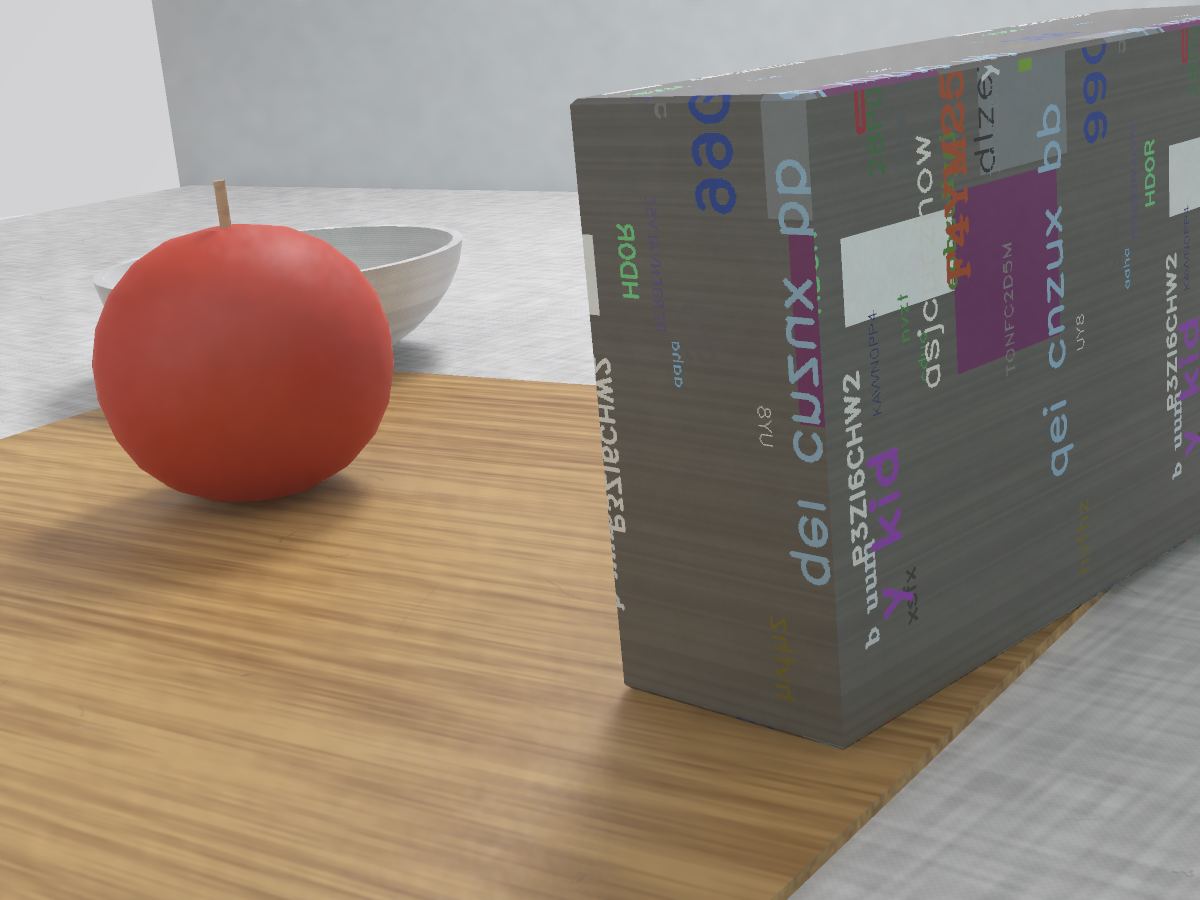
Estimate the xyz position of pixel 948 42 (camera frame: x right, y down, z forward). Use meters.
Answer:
(0.058, -0.068, 0.296)

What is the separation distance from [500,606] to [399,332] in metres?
0.215

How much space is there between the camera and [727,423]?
243 mm

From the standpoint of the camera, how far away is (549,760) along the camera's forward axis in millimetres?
250

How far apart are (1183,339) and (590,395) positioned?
18.9 centimetres

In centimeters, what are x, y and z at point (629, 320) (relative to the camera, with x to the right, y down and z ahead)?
(0.4, -1.8, 25.1)

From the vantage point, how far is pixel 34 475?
43.3cm

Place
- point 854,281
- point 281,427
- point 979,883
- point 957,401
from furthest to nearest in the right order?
point 281,427
point 957,401
point 854,281
point 979,883

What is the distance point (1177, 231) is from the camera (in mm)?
295

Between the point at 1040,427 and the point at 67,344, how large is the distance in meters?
0.425

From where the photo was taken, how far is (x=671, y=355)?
24.7cm

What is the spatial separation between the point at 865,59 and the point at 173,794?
15.0 cm

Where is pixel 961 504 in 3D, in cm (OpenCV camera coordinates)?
(5.2, 0.8, 25.7)

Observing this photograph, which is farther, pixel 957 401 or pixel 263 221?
pixel 263 221

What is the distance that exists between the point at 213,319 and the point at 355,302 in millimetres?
32

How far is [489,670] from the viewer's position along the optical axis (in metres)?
0.284

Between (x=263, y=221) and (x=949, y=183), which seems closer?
(x=949, y=183)

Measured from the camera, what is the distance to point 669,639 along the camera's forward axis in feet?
0.860

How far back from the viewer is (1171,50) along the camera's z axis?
286 mm

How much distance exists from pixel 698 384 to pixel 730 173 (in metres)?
0.030

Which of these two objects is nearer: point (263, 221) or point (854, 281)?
point (854, 281)

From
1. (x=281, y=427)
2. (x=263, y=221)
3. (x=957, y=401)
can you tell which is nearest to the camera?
(x=957, y=401)

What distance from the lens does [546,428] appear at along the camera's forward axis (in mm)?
431
